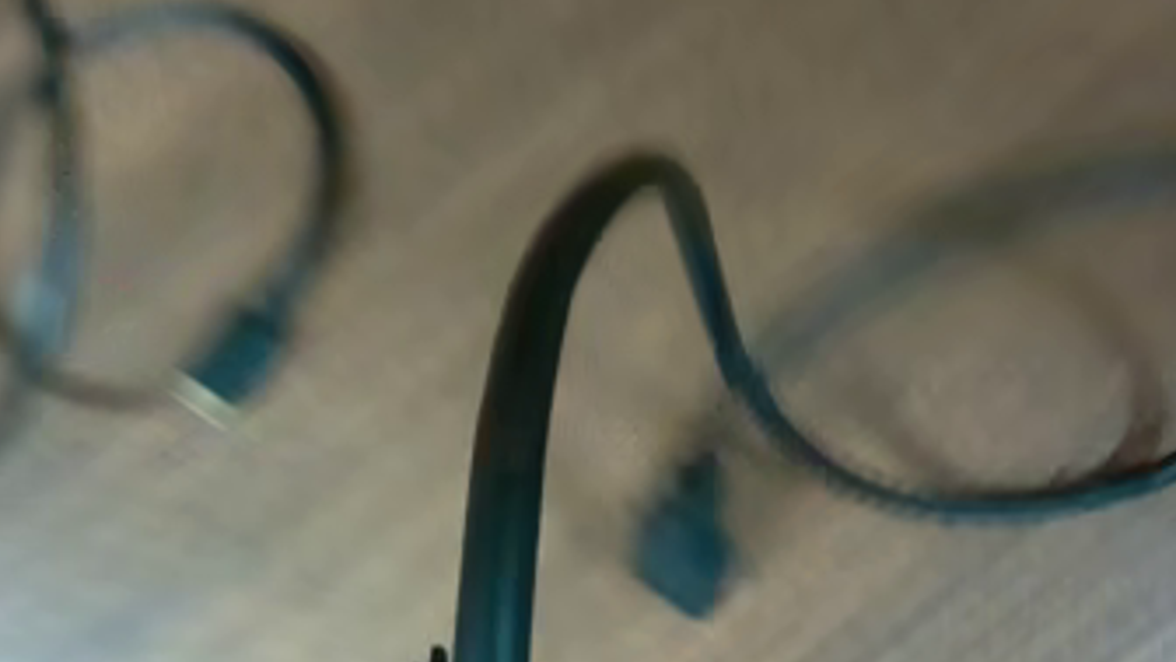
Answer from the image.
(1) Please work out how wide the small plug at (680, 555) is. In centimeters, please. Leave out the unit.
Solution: 2.0
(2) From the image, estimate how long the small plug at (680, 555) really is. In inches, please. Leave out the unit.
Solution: 1.2
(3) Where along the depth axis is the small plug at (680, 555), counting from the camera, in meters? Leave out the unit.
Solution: 0.244
